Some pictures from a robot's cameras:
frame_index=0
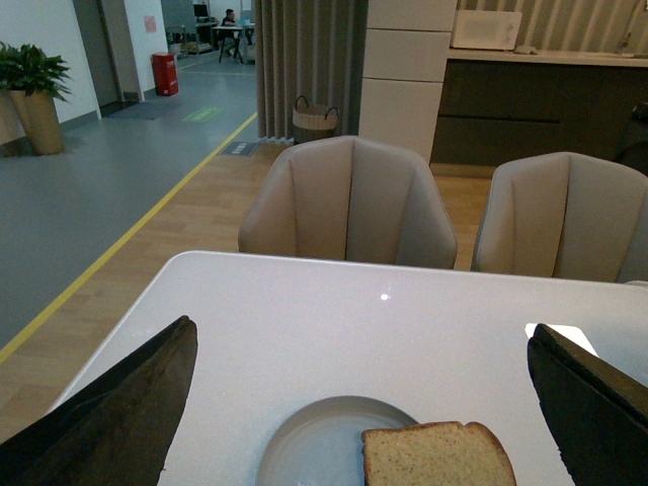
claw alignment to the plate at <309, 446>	0.9 in left, 13.6 in down
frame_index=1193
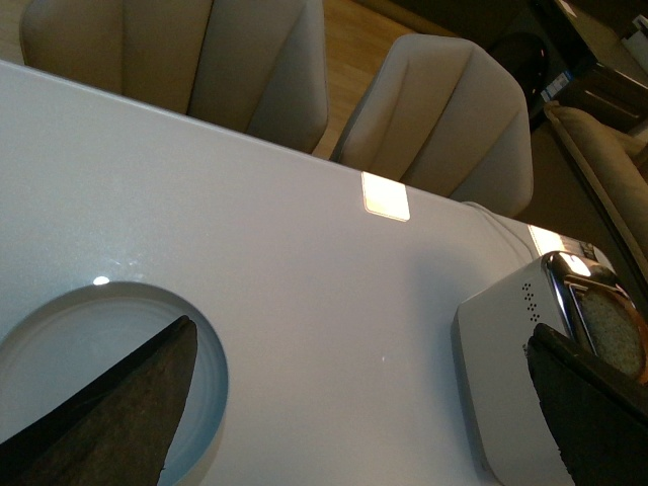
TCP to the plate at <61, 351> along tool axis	7.7 in
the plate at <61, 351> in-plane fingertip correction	9.9 in left, 7.8 in down
